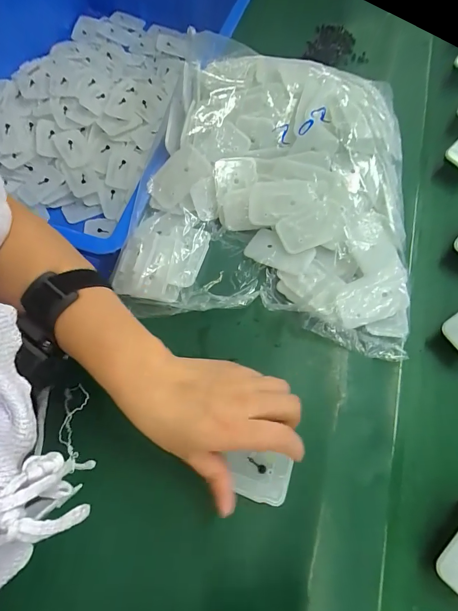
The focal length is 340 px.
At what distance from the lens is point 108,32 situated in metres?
0.63

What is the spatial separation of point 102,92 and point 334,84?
1.280 feet

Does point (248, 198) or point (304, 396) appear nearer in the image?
point (304, 396)

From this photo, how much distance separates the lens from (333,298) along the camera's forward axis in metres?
0.31

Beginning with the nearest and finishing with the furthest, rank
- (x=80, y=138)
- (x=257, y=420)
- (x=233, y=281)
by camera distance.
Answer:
1. (x=257, y=420)
2. (x=233, y=281)
3. (x=80, y=138)

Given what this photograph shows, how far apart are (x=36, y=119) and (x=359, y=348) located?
0.56 metres

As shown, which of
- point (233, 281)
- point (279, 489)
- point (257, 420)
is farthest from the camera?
point (233, 281)

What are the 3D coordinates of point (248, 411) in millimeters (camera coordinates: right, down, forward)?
(14, 75, 241)

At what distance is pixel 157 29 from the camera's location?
614mm

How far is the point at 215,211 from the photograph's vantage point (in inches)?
14.08

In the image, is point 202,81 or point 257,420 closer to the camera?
point 257,420

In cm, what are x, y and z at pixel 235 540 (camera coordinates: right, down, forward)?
(0.5, 18.8, 27.3)

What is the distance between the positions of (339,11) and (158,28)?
31.3cm

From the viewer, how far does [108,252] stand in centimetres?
34.7

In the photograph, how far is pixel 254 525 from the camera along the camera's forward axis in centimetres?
27.6

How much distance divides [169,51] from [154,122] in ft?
0.57

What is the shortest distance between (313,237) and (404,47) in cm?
51.5

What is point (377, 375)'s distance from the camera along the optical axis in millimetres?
310

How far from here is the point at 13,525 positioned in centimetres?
15.0

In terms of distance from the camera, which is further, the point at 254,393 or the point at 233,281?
the point at 233,281

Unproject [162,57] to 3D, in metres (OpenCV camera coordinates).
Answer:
(-0.118, -0.439, 0.603)

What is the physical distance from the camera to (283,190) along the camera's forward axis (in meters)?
0.34

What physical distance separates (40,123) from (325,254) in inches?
18.83
